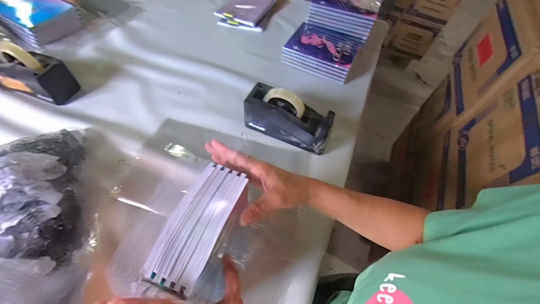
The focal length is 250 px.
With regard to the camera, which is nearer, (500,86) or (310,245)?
(310,245)

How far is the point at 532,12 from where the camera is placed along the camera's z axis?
0.662 metres

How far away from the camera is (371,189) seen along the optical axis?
1.442 meters

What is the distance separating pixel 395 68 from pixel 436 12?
418mm

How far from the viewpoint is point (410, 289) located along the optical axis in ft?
0.741

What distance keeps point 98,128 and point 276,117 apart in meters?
0.416

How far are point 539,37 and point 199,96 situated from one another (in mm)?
856

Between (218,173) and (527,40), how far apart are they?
2.741ft

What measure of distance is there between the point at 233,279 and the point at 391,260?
17.5 centimetres

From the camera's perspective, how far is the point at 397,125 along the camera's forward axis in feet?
5.630

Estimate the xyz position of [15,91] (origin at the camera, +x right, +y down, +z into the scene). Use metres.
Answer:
(-0.634, -0.150, 0.634)

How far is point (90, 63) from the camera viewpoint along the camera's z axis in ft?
2.346

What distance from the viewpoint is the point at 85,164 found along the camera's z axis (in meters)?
0.549

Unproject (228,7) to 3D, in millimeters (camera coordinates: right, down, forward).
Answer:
(-144, -497, 877)

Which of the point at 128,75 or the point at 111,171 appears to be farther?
the point at 128,75

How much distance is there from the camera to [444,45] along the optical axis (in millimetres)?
2306

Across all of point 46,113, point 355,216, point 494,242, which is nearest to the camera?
point 494,242

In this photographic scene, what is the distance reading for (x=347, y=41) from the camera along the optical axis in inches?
30.38

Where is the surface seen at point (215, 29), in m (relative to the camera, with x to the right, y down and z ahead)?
(-0.174, -0.390, 0.813)

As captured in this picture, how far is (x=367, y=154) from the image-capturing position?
1555 mm

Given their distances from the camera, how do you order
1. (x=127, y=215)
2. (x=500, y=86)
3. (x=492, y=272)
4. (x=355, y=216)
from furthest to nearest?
(x=500, y=86) > (x=127, y=215) > (x=355, y=216) > (x=492, y=272)

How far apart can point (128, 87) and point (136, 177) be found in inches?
10.97

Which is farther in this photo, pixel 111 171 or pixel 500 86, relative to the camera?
pixel 500 86
